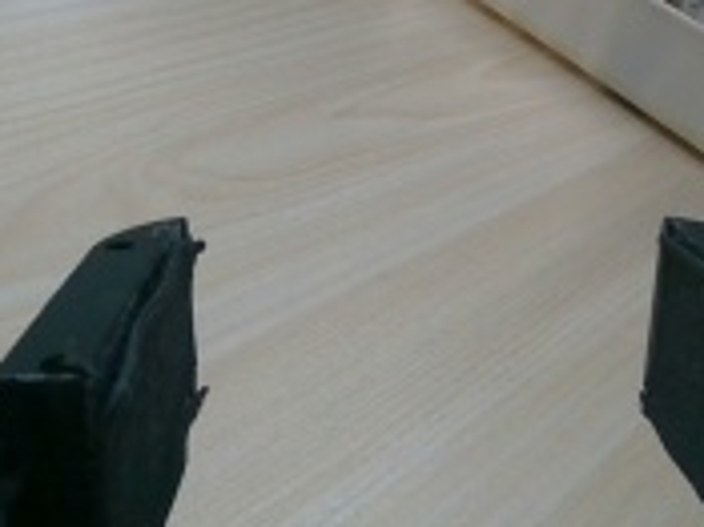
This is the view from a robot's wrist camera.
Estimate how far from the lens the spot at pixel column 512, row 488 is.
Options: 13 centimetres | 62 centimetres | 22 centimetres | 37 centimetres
22 centimetres
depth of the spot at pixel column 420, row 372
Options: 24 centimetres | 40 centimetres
24 centimetres
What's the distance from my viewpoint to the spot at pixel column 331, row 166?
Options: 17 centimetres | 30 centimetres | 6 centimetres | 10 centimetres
30 centimetres
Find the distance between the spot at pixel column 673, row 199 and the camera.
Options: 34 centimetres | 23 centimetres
34 centimetres
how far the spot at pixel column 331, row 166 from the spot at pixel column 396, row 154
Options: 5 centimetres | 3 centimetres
3 centimetres
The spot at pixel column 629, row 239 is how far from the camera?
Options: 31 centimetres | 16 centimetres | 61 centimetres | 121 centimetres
31 centimetres
